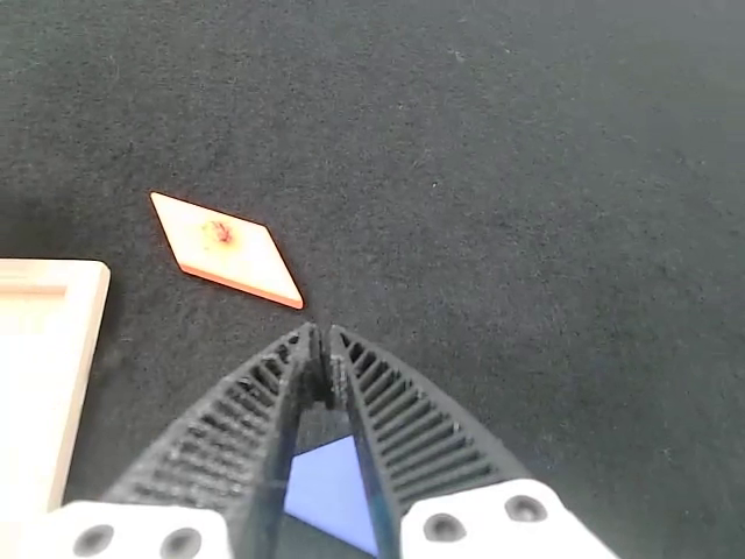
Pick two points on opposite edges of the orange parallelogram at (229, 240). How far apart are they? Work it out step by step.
Real size: about 2.6 cm
Endpoints: (216, 282), (237, 218)
Size in pixels = sqrt((237 - 216)^2 + (282 - 218)^2) = 67 px
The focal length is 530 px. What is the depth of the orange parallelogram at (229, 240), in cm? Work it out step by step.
Depth = focal length * real size / size in pixels = 530 * 2.6 / 67 = 20.6 cm
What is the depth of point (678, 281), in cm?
21.6
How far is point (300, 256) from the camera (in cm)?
20.9
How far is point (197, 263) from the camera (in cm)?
19.7
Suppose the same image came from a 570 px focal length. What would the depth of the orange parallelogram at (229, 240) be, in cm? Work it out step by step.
Depth = focal length * real size / size in pixels = 570 * 2.6 / 67 = 22.1 cm
